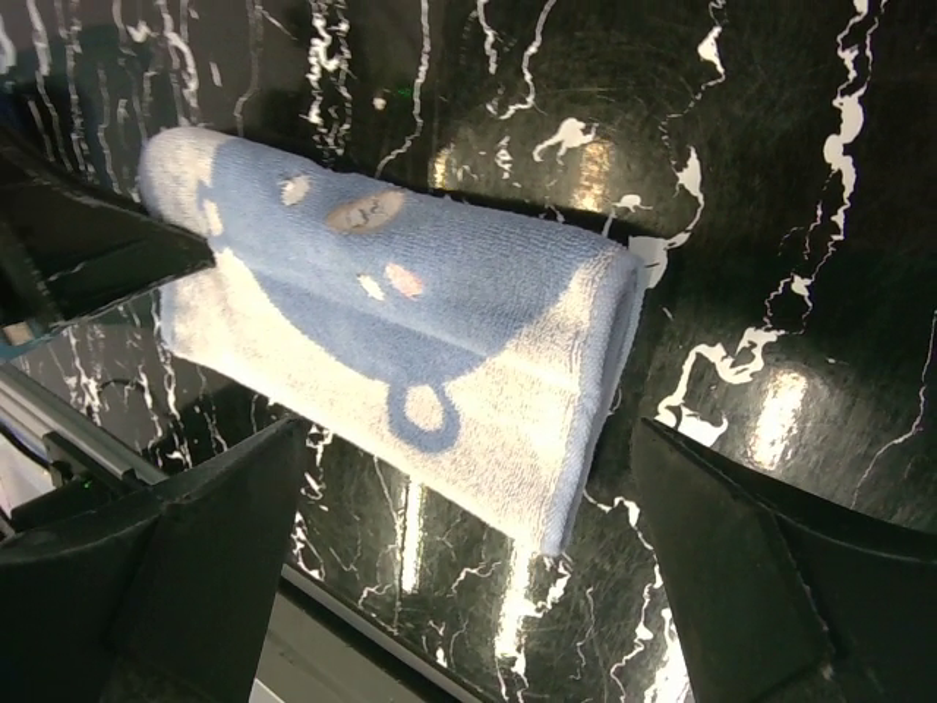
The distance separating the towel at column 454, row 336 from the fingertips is 7.0 centimetres.
